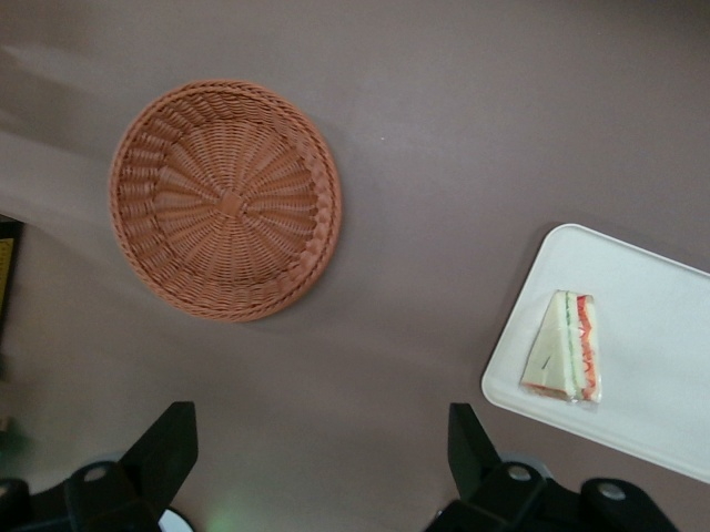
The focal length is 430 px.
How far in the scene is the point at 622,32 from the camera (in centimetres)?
51.2

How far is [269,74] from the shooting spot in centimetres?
54.7

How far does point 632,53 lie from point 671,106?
8.1 centimetres

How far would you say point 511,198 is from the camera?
553 millimetres

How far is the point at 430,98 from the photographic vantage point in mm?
539

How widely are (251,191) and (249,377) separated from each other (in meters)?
0.265

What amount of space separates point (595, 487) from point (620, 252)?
0.543 metres

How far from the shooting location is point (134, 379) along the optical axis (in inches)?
24.83

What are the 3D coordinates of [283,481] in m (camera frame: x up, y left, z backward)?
(-0.315, 0.112, -0.642)

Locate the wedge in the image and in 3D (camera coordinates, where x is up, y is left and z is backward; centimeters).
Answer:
[567, 362], at (-10.6, -24.3, -49.7)

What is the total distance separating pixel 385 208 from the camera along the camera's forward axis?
0.565 metres

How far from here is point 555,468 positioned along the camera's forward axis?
610 mm

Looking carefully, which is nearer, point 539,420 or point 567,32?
point 567,32

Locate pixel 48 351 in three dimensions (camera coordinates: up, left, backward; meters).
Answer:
(-0.119, 0.458, -0.632)

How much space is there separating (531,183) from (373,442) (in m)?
0.420

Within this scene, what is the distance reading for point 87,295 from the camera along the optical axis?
61.4 centimetres

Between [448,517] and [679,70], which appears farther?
[679,70]

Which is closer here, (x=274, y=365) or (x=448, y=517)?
(x=448, y=517)
